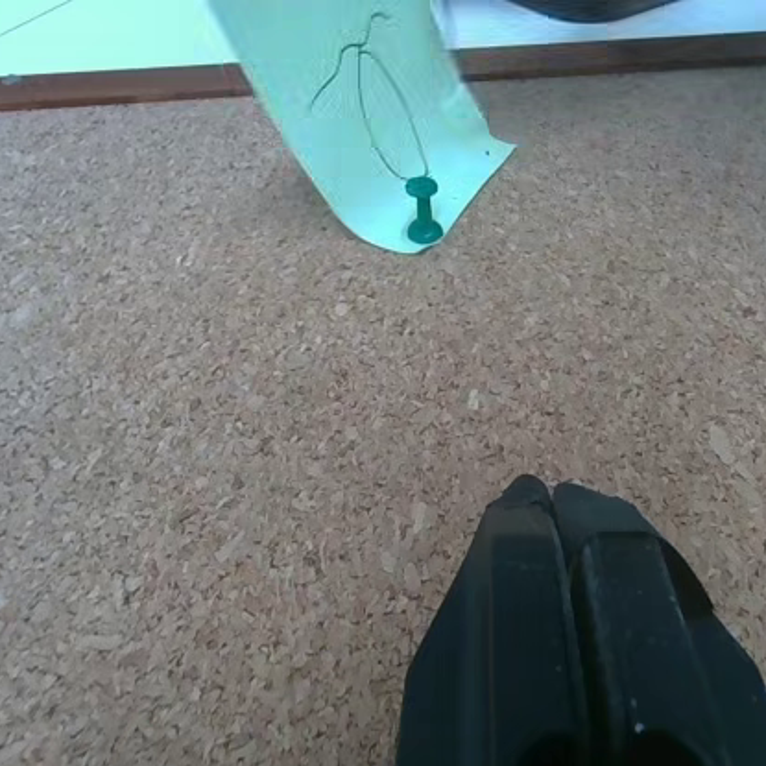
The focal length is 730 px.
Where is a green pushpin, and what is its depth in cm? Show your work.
Pixel: (425, 229)
Opposite edges: (423, 176), (425, 244)
Size in the image = sqrt((425 - 423)**2 + (244 - 176)**2) = 68 px
Physical size ~ 1.4 cm
Depth = focal length * physical size / size in the image = 730 * 1.4 / 68 = 15.0 cm
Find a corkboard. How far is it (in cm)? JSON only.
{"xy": [213, 432], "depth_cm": 12.3}
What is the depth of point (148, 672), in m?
0.096
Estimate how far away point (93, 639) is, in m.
0.099
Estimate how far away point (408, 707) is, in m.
0.072
